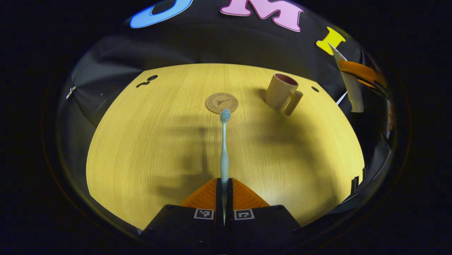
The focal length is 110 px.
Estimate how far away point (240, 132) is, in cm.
25.1
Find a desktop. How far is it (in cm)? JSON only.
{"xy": [148, 141], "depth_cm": 21.8}
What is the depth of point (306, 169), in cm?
19.9
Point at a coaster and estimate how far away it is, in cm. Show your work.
Location: (221, 102)
Edges: (205, 105), (237, 100)
Size in pixels = √((237 - 205)² + (105 - 100)²) = 32 px
Actual size ≈ 9.2 cm
Distance = focal length · actual size / size in pixels = 110 · 9.2 / 32 = 31.6 cm
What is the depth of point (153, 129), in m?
0.238
